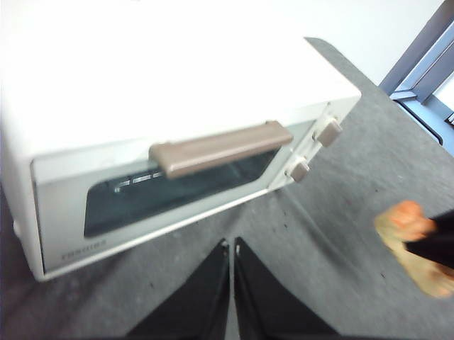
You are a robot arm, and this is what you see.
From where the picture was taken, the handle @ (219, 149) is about 26 cm away.
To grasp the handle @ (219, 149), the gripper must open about 3 cm.
